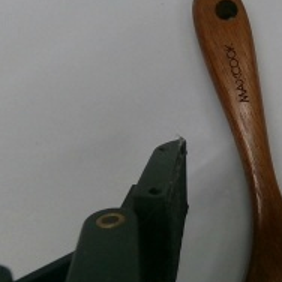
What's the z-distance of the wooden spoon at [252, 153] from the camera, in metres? About 0.125 metres.
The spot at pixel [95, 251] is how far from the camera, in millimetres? About 64 millimetres.
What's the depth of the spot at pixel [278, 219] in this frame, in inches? About 4.6 inches.
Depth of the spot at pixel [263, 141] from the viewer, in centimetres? About 12.6 centimetres.
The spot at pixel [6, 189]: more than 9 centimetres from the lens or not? Yes.
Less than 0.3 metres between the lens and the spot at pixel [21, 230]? Yes.
